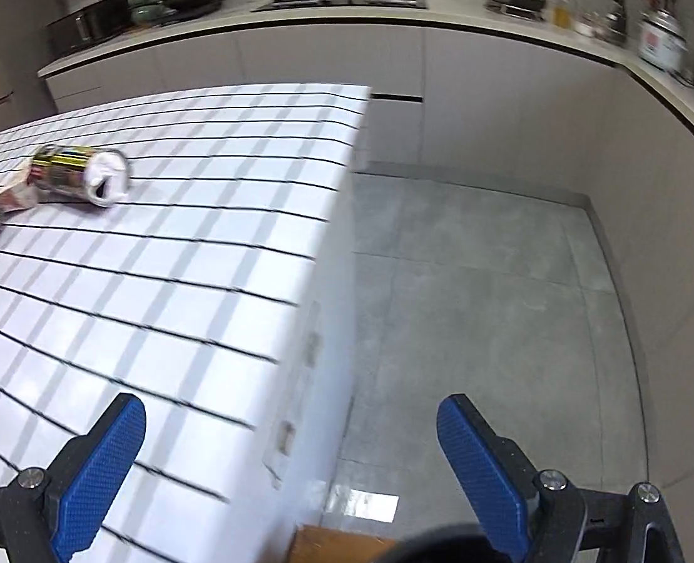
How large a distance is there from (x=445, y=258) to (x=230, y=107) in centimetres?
114.7

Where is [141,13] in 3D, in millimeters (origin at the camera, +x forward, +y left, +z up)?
(1518, 1057, 1511)

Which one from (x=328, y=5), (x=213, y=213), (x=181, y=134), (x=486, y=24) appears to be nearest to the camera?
(x=213, y=213)

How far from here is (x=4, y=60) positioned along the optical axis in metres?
1.249

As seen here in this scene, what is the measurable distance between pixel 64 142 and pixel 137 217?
0.313 meters

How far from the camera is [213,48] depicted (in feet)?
4.520

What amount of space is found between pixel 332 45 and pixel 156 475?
1.569 meters

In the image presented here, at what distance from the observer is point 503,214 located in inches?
63.53

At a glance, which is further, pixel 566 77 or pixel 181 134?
pixel 566 77

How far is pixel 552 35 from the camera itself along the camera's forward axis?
1.114 metres

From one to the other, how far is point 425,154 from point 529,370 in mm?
1027

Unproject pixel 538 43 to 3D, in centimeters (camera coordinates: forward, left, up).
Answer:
(115.4, -78.1, 91.3)

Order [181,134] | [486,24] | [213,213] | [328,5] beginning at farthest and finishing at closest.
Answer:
[328,5] > [486,24] > [181,134] > [213,213]

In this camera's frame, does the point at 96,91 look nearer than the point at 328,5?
No

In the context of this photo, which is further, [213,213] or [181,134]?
[181,134]

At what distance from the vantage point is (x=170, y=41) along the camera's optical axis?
1374 millimetres

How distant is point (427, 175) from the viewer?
173.3 centimetres

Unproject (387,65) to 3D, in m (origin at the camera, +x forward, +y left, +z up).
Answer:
(1.366, -0.189, 0.857)

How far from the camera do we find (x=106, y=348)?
0.643ft

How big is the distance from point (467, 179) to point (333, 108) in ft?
4.785

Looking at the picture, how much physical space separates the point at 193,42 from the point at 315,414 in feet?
5.332

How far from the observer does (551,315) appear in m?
1.255

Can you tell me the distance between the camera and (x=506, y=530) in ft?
0.220
